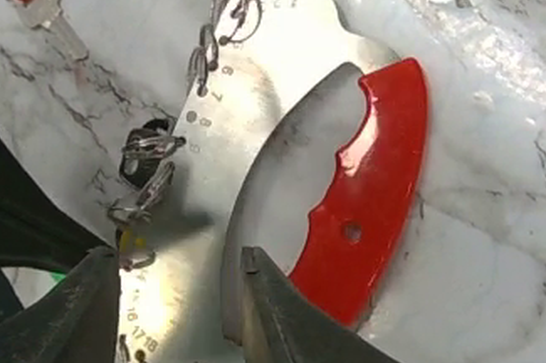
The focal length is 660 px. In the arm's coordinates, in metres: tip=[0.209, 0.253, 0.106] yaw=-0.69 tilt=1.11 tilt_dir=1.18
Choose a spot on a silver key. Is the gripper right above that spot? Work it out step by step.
Silver key: at (41, 12)
Going straight down, the gripper lands at: (319, 267)
Error right in the image ≈ -0.132 m
Error up in the image ≈ 0.121 m
Image right, in the arm's axes = (cos(yaw), sin(yaw)) = (cos(-0.69), sin(-0.69)) = (0.771, -0.637)
Image up, in the arm's axes = (-sin(yaw), cos(yaw)) = (0.637, 0.771)
Move = error right × image right + error up × image up = -0.132 × (0.771, -0.637) + 0.121 × (0.637, 0.771) = (-0.025, 0.177) m
New position = tip + move = (0.209, 0.253) + (-0.025, 0.177) = (0.184, 0.430) m
Distance to move = √((-0.025)² + 0.177²) = 0.179 m
Lined up (within 0.02 m)? 0.179 ≥ 0.02, so no
